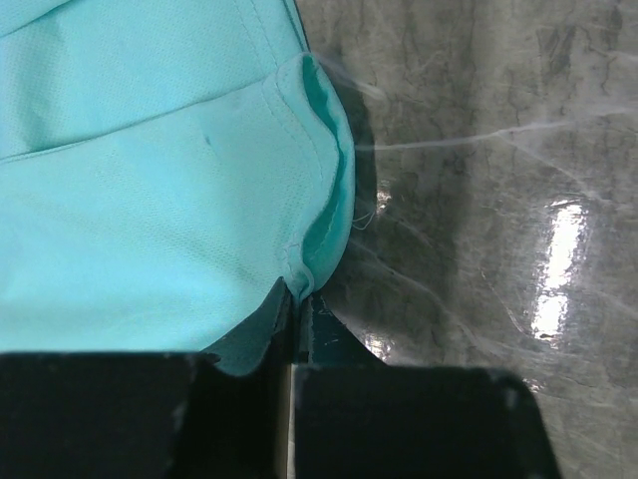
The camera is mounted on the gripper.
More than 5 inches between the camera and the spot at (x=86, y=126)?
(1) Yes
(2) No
(1) Yes
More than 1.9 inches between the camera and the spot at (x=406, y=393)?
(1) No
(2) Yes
(1) No
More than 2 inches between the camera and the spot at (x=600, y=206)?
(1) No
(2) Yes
(2) Yes
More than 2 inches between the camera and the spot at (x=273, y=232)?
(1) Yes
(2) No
(1) Yes
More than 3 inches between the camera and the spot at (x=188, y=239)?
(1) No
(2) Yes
(2) Yes
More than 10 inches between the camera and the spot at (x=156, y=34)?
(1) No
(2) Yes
(1) No
